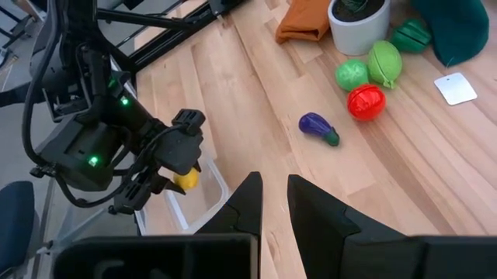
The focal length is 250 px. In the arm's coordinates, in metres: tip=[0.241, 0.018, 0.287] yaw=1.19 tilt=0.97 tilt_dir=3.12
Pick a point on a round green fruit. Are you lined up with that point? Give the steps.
Round green fruit: pixel (385, 58)
Going straight down, the gripper lands at: (351, 253)
Offset right in the image ≈ 0.109 m
Offset up in the image ≈ 0.271 m
Image right, in the arm's axes = (cos(yaw), sin(yaw)) = (cos(1.19), sin(1.19)) = (0.372, 0.928)
Image up, in the arm's axes = (-sin(yaw), cos(yaw)) = (-0.928, 0.372)
Move = offset right * image right + offset up * image up = 0.109 * (0.372, 0.928) + 0.271 * (-0.928, 0.372) = (-0.211, 0.202) m
New position = tip + move = (0.241, 0.018) + (-0.211, 0.202) = (0.030, 0.220) m
Distance to move = sqrt((-0.211)^2 + 0.202^2) = 0.292 m
Lined up (within 0.02 m)? 0.292 >= 0.02, so no
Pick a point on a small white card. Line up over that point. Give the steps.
Small white card: pixel (453, 84)
Going straight down, the gripper lands at: (351, 253)
Offset right in the image ≈ 0.188 m
Offset up in the image ≈ 0.222 m
Image right, in the arm's axes = (cos(yaw), sin(yaw)) = (cos(1.19), sin(1.19)) = (0.372, 0.928)
Image up, in the arm's axes = (-sin(yaw), cos(yaw)) = (-0.928, 0.372)
Move = offset right * image right + offset up * image up = 0.188 * (0.372, 0.928) + 0.222 * (-0.928, 0.372) = (-0.136, 0.257) m
New position = tip + move = (0.241, 0.018) + (-0.136, 0.257) = (0.105, 0.275) m
Distance to move = sqrt((-0.136)^2 + 0.257^2) = 0.291 m
Already lined up (within 0.02 m)? 0.291 >= 0.02, so no
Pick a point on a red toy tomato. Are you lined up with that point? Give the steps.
Red toy tomato: pixel (366, 100)
Going straight down, the gripper lands at: (351, 253)
Offset right in the image ≈ 0.066 m
Offset up in the image ≈ 0.200 m
Image right, in the arm's axes = (cos(yaw), sin(yaw)) = (cos(1.19), sin(1.19)) = (0.372, 0.928)
Image up, in the arm's axes = (-sin(yaw), cos(yaw)) = (-0.928, 0.372)
Move = offset right * image right + offset up * image up = 0.066 * (0.372, 0.928) + 0.200 * (-0.928, 0.372) = (-0.161, 0.136) m
New position = tip + move = (0.241, 0.018) + (-0.161, 0.136) = (0.080, 0.154) m
Distance to move = sqrt((-0.161)^2 + 0.136^2) = 0.211 m
Lined up (within 0.02 m)? 0.211 >= 0.02, so no
